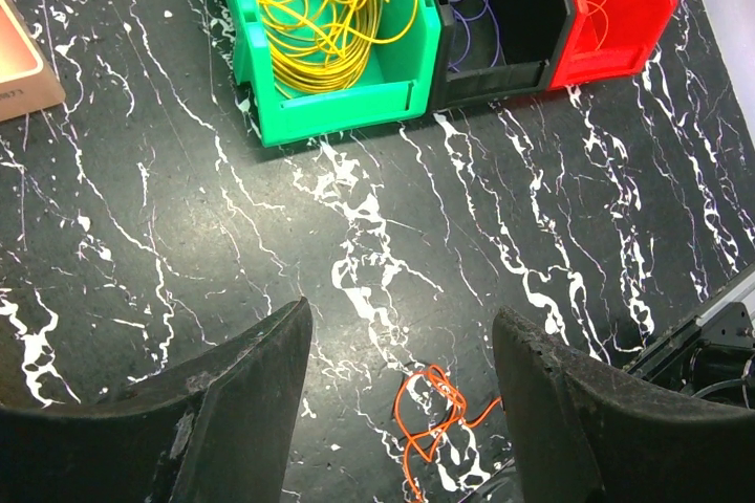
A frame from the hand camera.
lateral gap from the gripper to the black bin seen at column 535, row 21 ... right by 0.11 m
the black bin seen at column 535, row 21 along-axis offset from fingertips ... 0.29 m
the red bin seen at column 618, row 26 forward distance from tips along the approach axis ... 0.36 m
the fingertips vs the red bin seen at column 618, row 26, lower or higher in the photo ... lower
